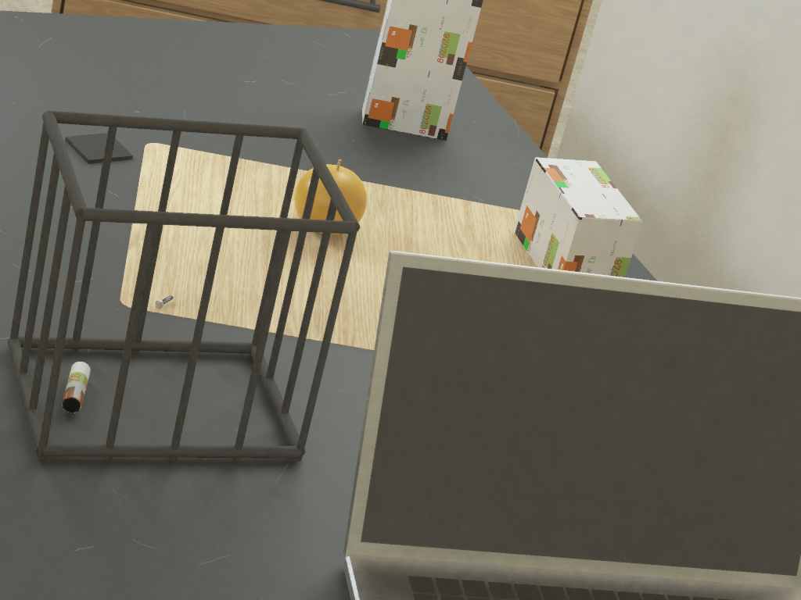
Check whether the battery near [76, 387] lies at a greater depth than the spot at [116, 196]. Nope.
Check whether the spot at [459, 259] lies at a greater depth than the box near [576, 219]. Nope.
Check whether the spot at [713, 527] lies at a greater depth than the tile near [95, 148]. Nope.
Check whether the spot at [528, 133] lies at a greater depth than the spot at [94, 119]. Yep.
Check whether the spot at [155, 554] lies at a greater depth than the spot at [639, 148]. Nope.
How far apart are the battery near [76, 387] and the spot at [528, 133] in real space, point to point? Approximately 154 centimeters.
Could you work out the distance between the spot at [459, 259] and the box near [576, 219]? Approximately 42 centimeters.
